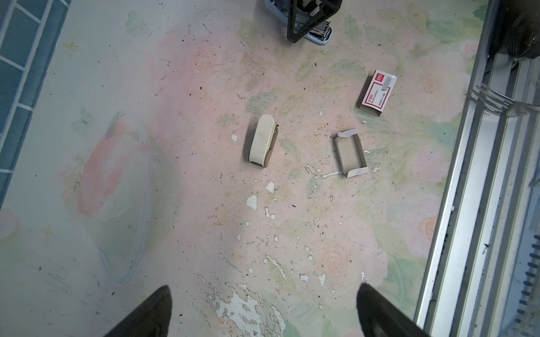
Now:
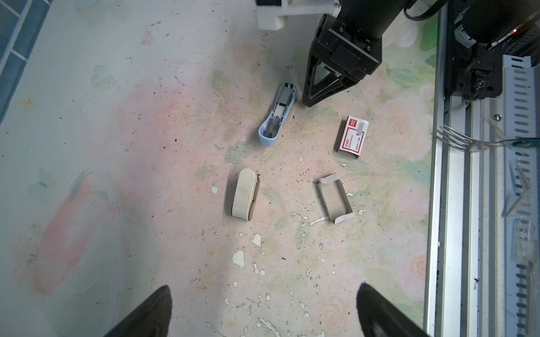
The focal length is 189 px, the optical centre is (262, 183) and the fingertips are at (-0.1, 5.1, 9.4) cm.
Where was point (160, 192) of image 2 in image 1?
[184, 136]
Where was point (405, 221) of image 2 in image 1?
[420, 182]
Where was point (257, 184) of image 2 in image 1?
[275, 134]
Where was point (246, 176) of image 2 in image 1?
[265, 121]
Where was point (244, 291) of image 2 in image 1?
[254, 231]
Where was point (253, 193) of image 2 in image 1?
[270, 141]
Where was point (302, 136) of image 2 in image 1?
[325, 90]
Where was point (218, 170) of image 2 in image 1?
[238, 119]
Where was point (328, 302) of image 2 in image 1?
[332, 248]
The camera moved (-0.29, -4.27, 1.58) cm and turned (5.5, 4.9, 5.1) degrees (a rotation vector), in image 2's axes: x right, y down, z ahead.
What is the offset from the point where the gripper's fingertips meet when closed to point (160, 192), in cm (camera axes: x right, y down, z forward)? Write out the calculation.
In image 1: (184, 136)
Lens distortion: small, but non-square pixels can throw off triangulation
Depth ≈ 29.1 cm
Right of the camera ≈ -15.7 cm
Down from the camera ≈ 1.2 cm
Offset = (right, down, depth) − fingertips = (-15.7, 1.2, 29.1) − (-0.1, 5.1, 9.4) = (-15.6, -3.9, 19.7) cm
Would the fingertips close on that exact spot? no
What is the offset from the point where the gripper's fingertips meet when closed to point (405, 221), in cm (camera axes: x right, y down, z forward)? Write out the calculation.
In image 1: (420, 182)
Lens distortion: small, but non-square pixels can throw off triangulation
Depth ≈ 26.2 cm
Right of the camera ≈ 19.8 cm
Down from the camera ≈ 4.9 cm
Offset = (right, down, depth) − fingertips = (19.8, 4.9, 26.2) − (-0.1, 5.1, 9.4) = (19.9, -0.2, 16.8) cm
Would the fingertips close on that exact spot? no
